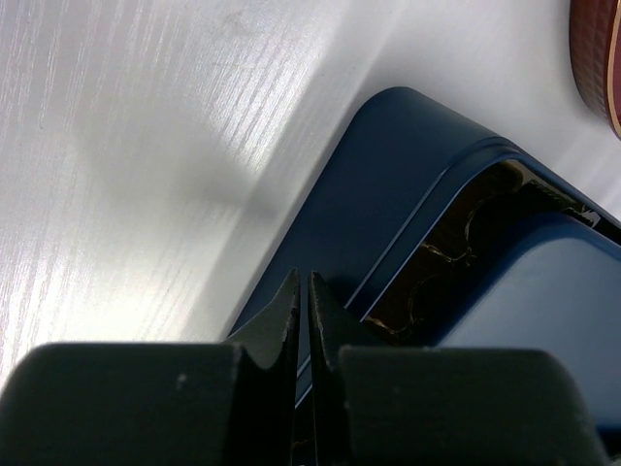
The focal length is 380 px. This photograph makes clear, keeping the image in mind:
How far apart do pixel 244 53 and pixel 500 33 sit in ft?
0.373

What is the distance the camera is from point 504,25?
16.0 centimetres

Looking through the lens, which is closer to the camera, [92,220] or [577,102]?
[92,220]

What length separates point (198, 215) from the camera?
0.150m

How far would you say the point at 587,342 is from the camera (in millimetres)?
187

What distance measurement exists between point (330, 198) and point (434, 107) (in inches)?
2.04

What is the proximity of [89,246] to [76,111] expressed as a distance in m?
0.050

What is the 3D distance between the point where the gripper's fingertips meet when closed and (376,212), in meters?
0.040

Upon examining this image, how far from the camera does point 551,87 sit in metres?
0.197

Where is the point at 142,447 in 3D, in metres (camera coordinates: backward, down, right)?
(-0.029, 0.016, -0.013)

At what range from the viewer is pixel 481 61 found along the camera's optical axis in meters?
0.166

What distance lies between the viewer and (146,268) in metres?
0.154

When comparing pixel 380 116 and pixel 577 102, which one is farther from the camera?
pixel 577 102

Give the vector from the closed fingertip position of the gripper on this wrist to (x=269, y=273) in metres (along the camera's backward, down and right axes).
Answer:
(-0.029, 0.000, -0.016)

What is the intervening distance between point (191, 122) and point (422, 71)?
0.095 metres

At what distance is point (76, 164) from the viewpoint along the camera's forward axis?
0.120 m

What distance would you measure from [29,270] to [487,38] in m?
0.201

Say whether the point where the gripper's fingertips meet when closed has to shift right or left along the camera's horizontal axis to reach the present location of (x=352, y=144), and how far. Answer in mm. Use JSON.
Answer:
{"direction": "right", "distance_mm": 20}

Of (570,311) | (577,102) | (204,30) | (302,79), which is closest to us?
(204,30)

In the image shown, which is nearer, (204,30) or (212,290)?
(204,30)

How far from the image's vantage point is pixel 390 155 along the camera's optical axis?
0.135m

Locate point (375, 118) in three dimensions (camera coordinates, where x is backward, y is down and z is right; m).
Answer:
(-0.145, -0.044, 0.025)

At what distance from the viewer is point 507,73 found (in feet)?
0.582

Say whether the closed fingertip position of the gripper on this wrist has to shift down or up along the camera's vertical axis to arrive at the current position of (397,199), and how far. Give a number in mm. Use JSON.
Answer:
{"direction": "up", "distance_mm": 30}

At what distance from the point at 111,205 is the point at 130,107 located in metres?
0.036

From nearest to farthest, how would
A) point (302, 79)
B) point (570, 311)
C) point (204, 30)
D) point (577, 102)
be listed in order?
point (204, 30), point (302, 79), point (570, 311), point (577, 102)

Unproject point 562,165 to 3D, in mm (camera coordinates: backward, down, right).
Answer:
(-246, -45, 164)
